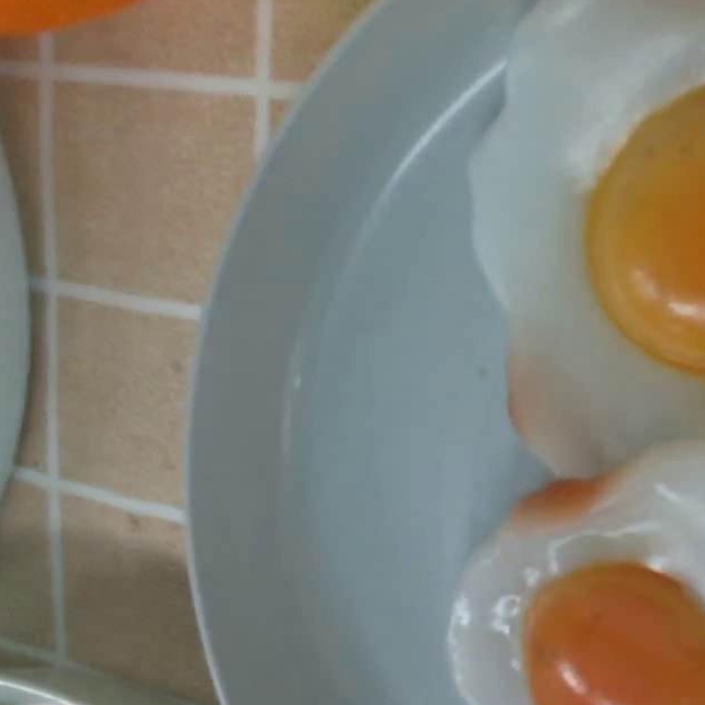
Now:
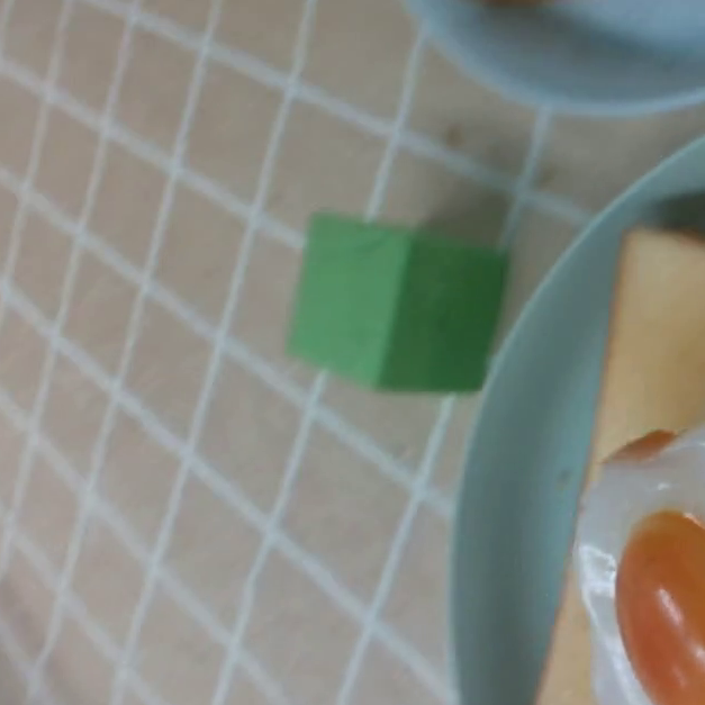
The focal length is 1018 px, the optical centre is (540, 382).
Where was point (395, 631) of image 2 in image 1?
out of view
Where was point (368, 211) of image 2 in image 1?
out of view
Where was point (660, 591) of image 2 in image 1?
moved
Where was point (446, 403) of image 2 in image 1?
out of view
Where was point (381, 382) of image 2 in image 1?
out of view
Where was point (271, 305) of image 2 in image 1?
out of view
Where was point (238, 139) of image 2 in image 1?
out of view
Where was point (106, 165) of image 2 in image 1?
out of view
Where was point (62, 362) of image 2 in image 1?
out of view
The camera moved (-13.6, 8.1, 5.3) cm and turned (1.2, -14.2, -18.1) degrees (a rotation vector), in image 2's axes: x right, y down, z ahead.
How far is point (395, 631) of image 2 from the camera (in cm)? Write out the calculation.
In image 1: out of view, so can't triangulate
Depth by eye: about 27.1 cm
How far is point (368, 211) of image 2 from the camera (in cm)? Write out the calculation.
In image 1: out of view, so can't triangulate
Depth by eye: about 28.3 cm
